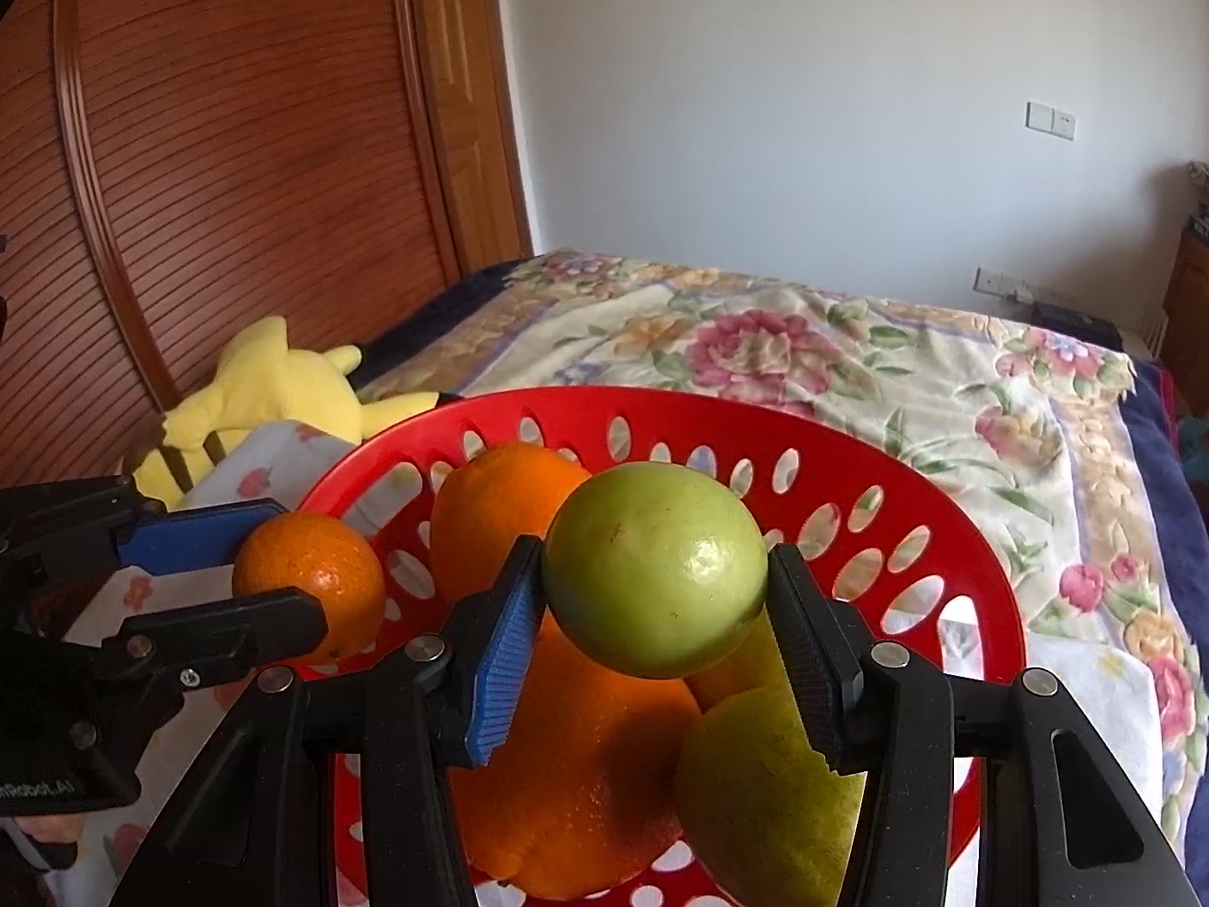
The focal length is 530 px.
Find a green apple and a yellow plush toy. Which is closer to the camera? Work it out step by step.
Green apple: at (653, 569), depth ≈ 9.4 cm
Yellow plush toy: at (262, 382), depth ≈ 50.7 cm
Compare the depths: 9.4 < 50.7
Closer: green apple
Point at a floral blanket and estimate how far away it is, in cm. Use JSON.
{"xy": [1005, 413], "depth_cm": 73.9}
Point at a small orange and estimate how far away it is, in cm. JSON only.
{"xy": [314, 553], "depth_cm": 11.1}
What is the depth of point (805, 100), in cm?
144.5
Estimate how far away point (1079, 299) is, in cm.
137.9
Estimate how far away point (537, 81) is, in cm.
174.6
